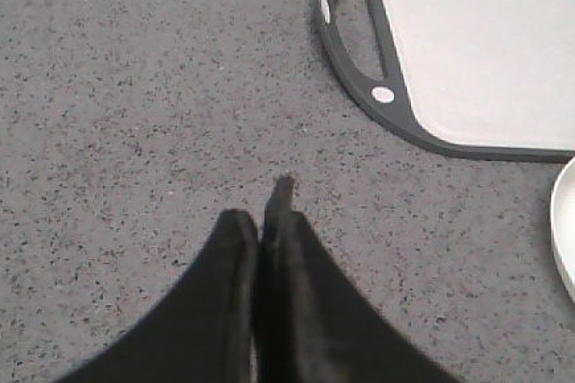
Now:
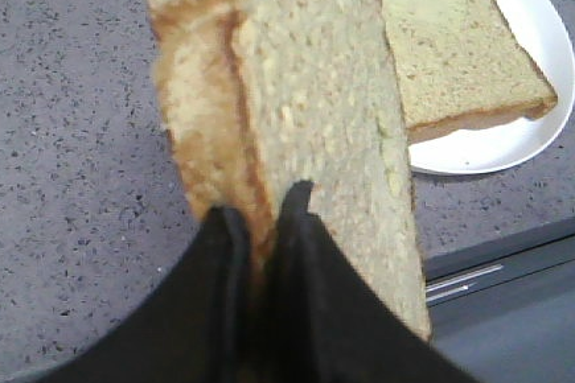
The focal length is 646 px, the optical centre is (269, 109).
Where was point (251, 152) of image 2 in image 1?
out of view
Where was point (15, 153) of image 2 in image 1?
hidden
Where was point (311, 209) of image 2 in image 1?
out of view
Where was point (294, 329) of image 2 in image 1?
on the gripper
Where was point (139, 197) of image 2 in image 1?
out of view
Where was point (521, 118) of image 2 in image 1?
out of view
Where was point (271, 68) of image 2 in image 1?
out of view
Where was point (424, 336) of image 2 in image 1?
out of view
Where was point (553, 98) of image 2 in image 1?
out of view
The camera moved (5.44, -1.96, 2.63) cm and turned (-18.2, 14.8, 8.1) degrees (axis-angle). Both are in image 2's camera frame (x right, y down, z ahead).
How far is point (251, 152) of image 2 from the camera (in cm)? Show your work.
Same point in image 1: out of view, so can't triangulate
Estimated depth ≈ 11.4 cm
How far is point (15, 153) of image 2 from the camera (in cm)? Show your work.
Same point in image 1: hidden, so can't triangulate
Estimated depth ≈ 30.2 cm
